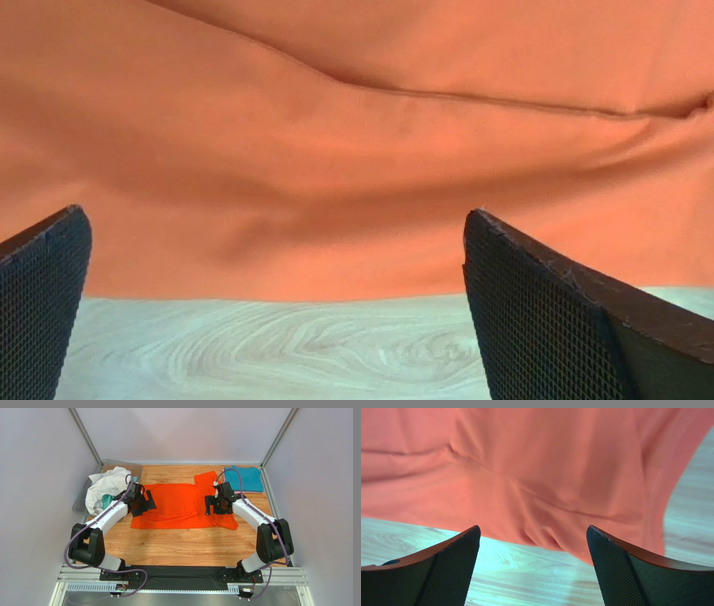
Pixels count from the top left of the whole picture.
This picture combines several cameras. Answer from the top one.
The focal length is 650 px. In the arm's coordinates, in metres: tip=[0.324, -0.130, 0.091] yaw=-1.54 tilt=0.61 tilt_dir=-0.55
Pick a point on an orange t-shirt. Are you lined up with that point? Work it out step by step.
Orange t-shirt: pixel (305, 0)
Spot straight below the gripper: (189, 111)
Gap right in the image ~ 0.041 m
Gap up in the image ~ 0.036 m
Image right, in the arm's axes = (cos(yaw), sin(yaw)) = (cos(-1.54), sin(-1.54)) = (0.031, -1.000)
Image up, in the arm's axes = (-sin(yaw), cos(yaw)) = (1.000, 0.031)
Move = gap right * image right + gap up * image up = 0.041 * (0.031, -1.000) + 0.036 * (1.000, 0.031) = (0.037, -0.040) m
Goal = tip + move = (0.324, -0.130) + (0.037, -0.040) = (0.361, -0.170) m
Distance to move = sqrt(0.037**2 + (-0.040)**2) = 0.054 m
Lined up (within 0.02 m)? 0.054 >= 0.02, so no
